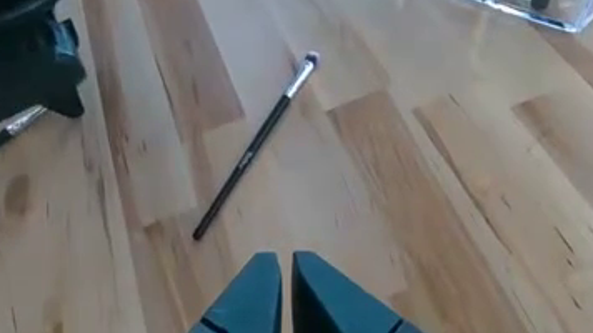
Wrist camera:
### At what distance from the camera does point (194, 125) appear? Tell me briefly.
Point (194, 125) lies at roughly 33.1 centimeters from the camera.

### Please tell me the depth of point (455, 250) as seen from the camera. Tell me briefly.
The range from the camera to point (455, 250) is 26.4 centimeters.

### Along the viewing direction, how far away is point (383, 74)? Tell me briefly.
In camera coordinates, point (383, 74) has a depth of 33.3 centimeters.

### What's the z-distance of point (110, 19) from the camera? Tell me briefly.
Seen from the camera, point (110, 19) lies at a depth of 40.4 centimeters.

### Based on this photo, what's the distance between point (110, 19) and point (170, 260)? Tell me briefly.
From point (110, 19) to point (170, 260) it is 21.7 centimeters.

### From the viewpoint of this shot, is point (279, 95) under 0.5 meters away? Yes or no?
Yes.

